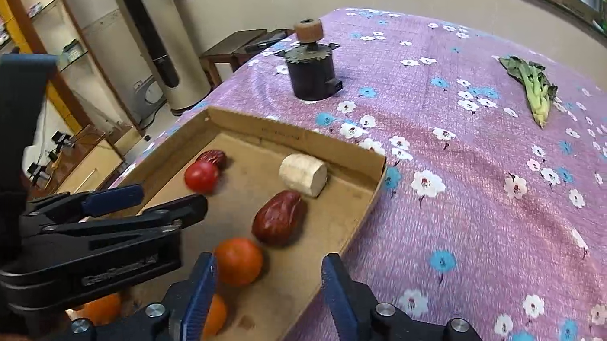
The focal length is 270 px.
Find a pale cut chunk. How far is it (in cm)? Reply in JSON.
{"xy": [303, 175], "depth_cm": 20.1}
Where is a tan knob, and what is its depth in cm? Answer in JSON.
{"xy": [309, 31], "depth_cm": 25.3}
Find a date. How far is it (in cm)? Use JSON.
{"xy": [279, 218], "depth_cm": 18.0}
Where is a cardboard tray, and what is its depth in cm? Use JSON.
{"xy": [365, 191], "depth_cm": 20.4}
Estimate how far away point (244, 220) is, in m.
0.21
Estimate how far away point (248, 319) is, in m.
0.16
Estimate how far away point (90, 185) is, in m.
1.44
